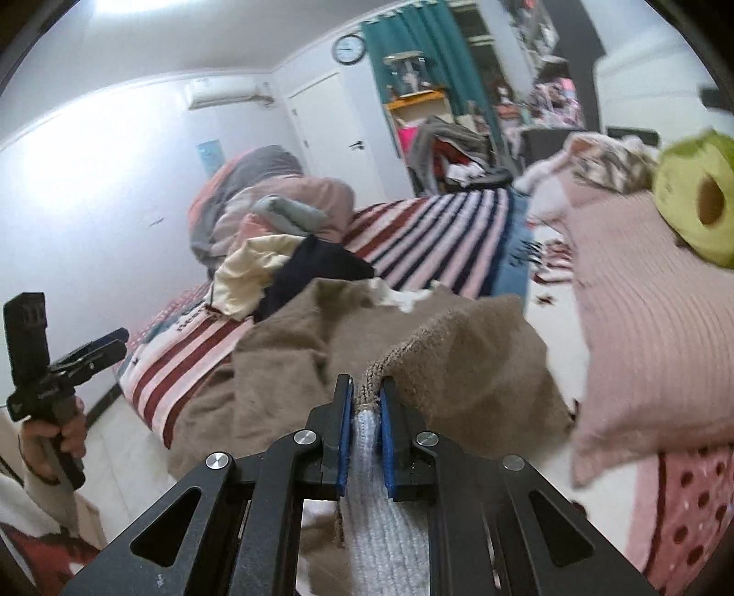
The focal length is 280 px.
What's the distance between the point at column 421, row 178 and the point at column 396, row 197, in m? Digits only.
1.23
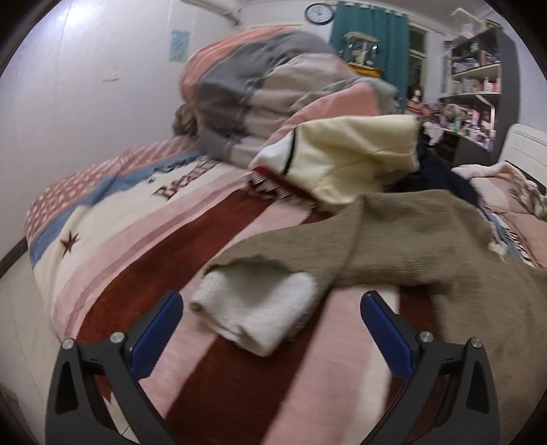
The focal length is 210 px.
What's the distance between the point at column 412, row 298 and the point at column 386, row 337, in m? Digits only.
0.16
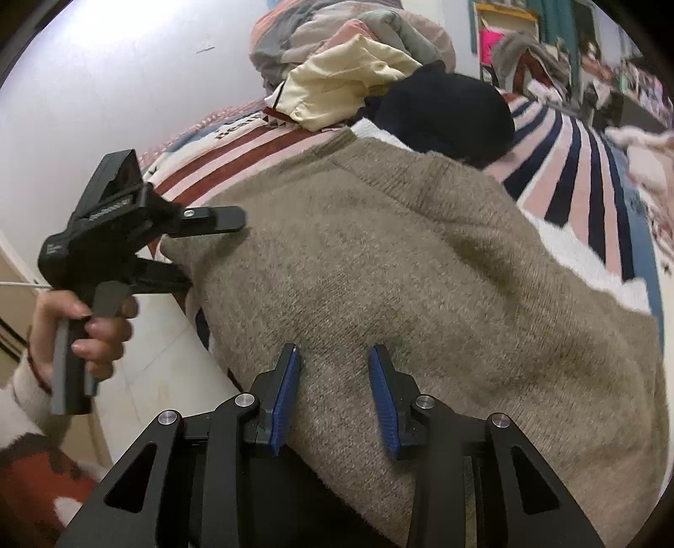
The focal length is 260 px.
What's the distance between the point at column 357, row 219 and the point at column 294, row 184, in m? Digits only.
0.08
